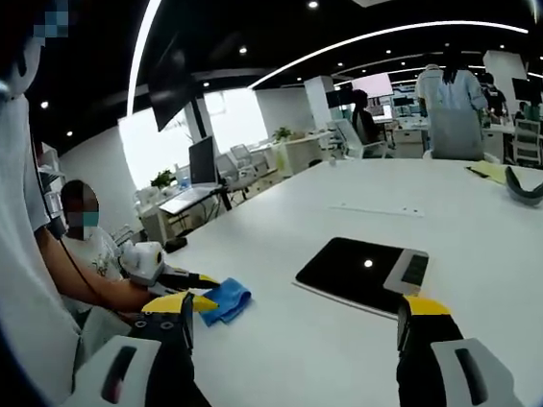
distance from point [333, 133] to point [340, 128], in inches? 87.6 in
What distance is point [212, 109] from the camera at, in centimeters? 451.7 cm
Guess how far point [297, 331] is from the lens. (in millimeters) 257 mm
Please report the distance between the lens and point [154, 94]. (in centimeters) 89.8 cm
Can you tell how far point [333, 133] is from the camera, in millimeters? 4163 mm
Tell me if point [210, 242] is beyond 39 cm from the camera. yep
